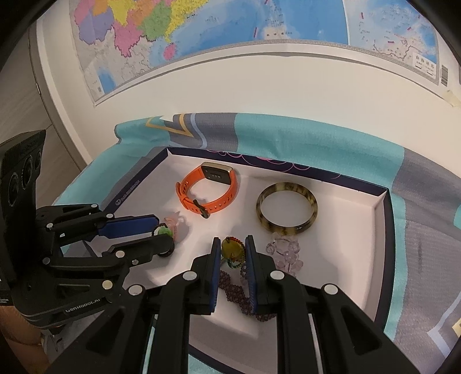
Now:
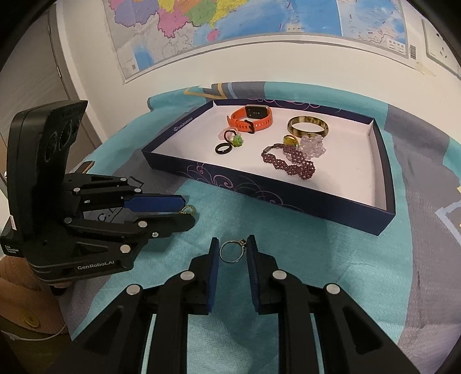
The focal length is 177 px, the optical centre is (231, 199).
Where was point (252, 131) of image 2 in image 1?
[206, 215]
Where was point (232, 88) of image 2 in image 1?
[195, 122]
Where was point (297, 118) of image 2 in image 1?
[274, 187]
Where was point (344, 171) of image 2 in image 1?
hidden
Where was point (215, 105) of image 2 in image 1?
[170, 154]
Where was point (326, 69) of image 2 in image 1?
[323, 96]
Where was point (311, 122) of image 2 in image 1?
[294, 190]
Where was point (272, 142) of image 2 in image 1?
hidden
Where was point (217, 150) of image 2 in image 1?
hidden
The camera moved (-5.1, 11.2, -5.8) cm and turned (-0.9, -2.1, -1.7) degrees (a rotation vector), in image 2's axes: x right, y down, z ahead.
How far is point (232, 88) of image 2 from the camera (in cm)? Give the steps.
Match in image 1: (195, 122)
Lens distortion: too large to triangulate
Estimated depth ≈ 34.9 cm
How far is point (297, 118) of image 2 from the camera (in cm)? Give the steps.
Match in image 1: (274, 187)
Lens distortion: too large to triangulate
Estimated depth ≈ 24.3 cm
